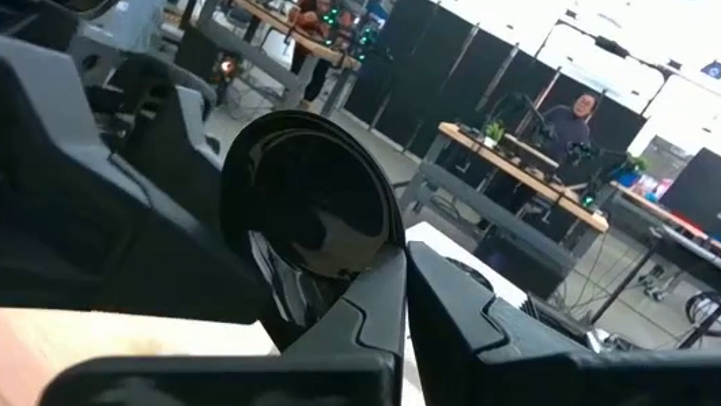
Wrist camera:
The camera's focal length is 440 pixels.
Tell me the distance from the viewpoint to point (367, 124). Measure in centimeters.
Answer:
488.0 centimeters
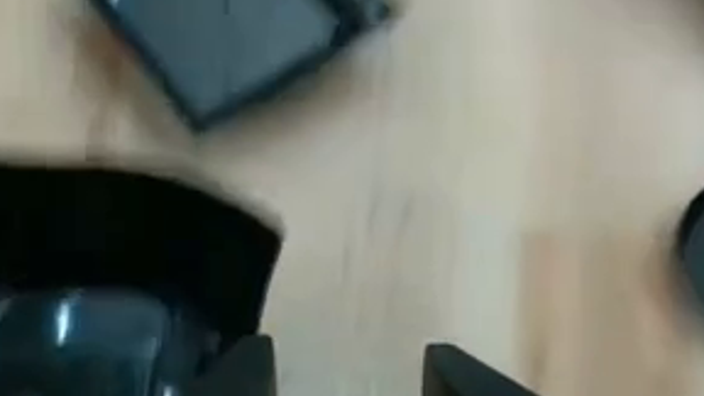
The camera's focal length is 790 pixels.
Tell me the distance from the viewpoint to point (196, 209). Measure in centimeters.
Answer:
13.9 centimeters
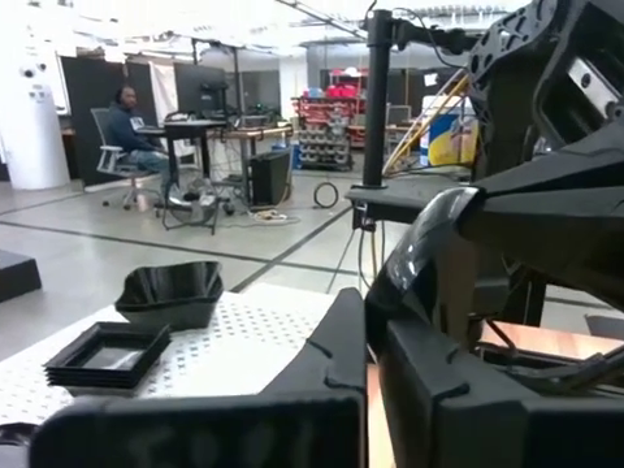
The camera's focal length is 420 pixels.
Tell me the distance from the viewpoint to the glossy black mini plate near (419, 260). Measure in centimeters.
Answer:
10.0 centimeters
